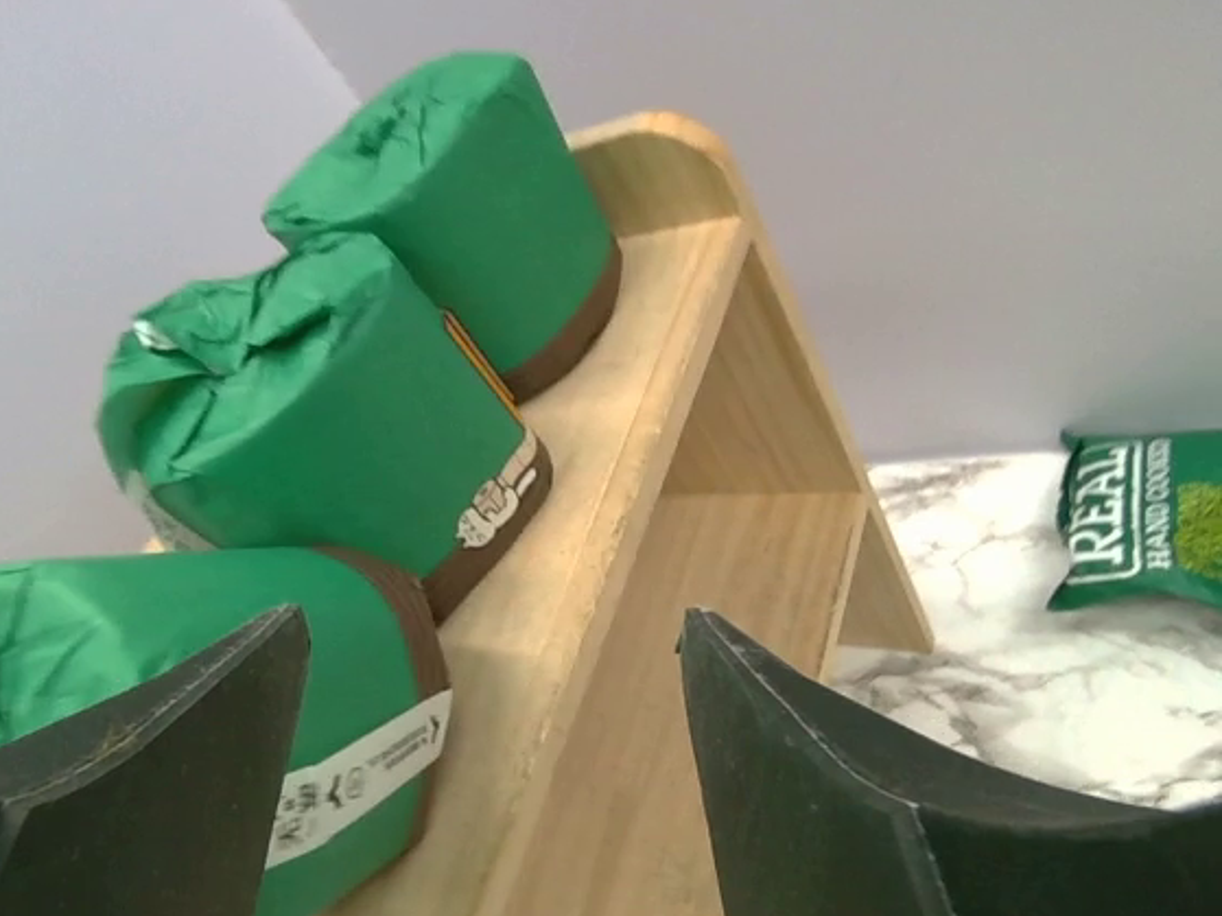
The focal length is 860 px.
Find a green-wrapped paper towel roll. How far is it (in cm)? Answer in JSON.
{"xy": [451, 167], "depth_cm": 30.5}
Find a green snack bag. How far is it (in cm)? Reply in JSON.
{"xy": [300, 403], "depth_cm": 25.6}
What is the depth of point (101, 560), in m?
0.203
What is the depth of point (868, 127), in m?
0.537
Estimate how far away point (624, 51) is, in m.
0.546
